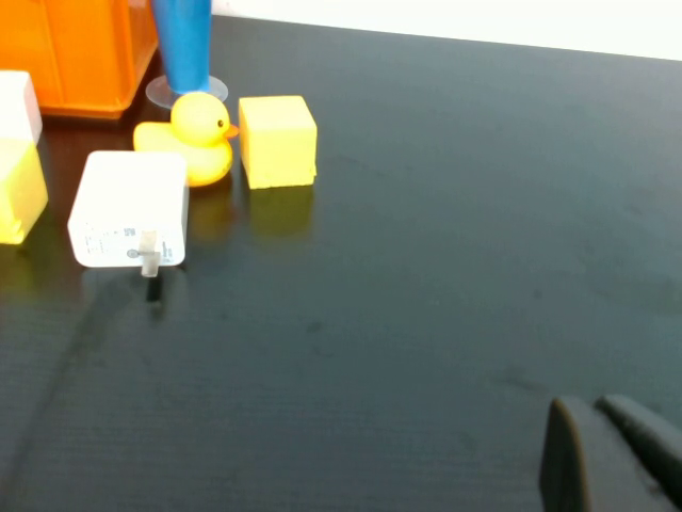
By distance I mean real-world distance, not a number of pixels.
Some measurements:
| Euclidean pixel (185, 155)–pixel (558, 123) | 11 inches. |
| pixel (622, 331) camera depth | 13 inches. |
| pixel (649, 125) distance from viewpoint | 19 inches. |
